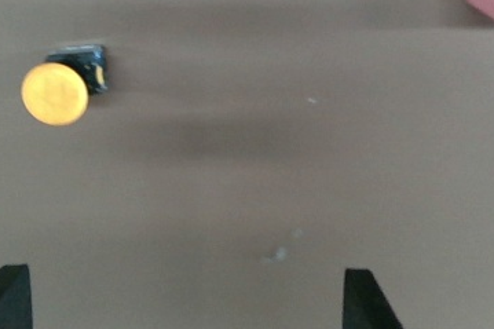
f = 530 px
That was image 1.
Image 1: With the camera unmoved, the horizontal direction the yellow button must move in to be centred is right.
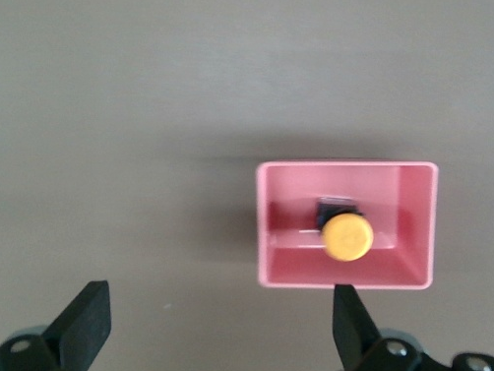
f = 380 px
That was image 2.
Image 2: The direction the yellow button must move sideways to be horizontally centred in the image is left.
